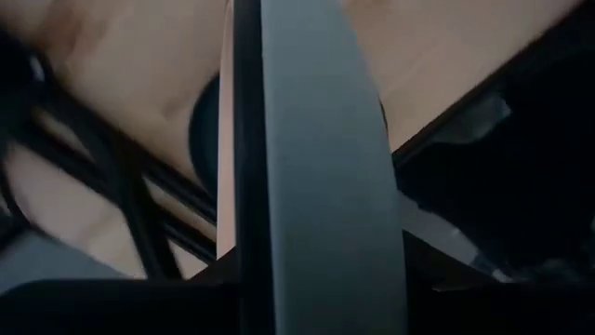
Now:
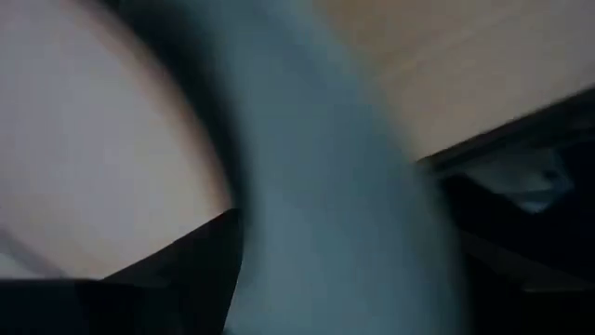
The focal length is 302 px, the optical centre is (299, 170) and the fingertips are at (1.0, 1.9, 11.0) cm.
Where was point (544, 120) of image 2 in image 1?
[497, 81]
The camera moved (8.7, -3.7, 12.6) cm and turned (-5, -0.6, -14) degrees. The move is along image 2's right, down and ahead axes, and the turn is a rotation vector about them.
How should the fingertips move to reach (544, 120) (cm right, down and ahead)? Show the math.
Same point in image 1: (497, 81)
Lens distortion: small, but there's too little parallax to triangulate reliably
Estimated depth ≈ 17.1 cm
Right of the camera ≈ 14.1 cm
Down from the camera ≈ -2.9 cm
From the fingertips = (right, down, depth) - fingertips = (14.1, -2.9, 17.1) - (1.0, 1.9, 11.0) = (13.1, -4.8, 6.1) cm
If I closed now, would that point be between the fingertips? no
